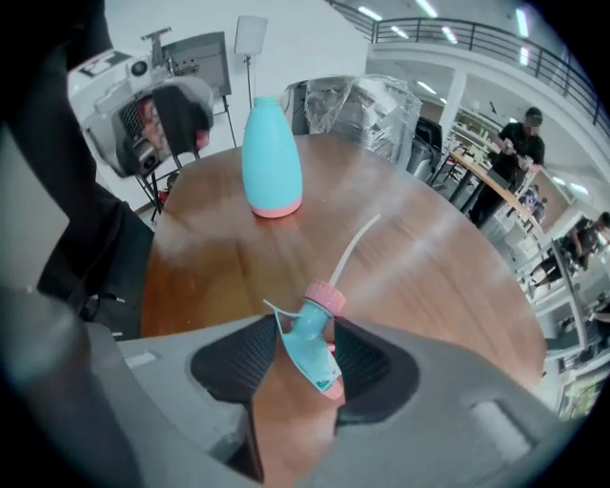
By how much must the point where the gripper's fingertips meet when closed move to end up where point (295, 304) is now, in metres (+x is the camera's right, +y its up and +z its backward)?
(-0.003, -0.005, -0.025)

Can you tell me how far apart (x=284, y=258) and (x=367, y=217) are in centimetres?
13.7

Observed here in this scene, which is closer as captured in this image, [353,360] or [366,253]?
[353,360]

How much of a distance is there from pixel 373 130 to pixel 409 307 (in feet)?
2.77

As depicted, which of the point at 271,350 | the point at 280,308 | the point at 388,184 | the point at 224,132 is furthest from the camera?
the point at 224,132

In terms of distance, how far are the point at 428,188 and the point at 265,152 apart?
0.38 m

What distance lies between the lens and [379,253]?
16.8 centimetres

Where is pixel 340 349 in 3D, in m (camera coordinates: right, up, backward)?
(0.024, -0.075, -0.087)

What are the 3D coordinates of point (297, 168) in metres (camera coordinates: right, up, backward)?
(-0.012, 0.100, -0.177)

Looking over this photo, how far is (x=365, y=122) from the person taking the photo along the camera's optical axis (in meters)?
0.57

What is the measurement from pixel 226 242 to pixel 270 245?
60 millimetres

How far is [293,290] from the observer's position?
140 millimetres

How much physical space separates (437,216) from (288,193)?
11.04 inches

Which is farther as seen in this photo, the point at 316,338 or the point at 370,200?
the point at 370,200

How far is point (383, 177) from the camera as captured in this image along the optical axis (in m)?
0.29

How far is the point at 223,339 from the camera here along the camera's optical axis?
0.198 ft

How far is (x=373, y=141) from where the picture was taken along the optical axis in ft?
2.10

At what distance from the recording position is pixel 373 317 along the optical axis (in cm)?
12.3

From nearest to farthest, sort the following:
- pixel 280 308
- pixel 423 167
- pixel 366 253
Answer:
1. pixel 280 308
2. pixel 366 253
3. pixel 423 167

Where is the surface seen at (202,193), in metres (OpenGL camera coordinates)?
(-0.210, 0.103, -0.244)

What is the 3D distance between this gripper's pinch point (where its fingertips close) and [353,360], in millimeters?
53

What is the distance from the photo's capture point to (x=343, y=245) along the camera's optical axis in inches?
6.85

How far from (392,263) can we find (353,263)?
5.1cm

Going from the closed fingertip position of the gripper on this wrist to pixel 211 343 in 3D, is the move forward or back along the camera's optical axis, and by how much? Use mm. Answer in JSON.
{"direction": "back", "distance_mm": 52}

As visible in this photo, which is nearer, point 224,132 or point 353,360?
point 353,360

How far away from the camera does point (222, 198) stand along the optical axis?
23.0 cm

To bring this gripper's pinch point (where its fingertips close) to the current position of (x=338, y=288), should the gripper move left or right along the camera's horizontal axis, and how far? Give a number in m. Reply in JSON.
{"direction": "right", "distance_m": 0.040}
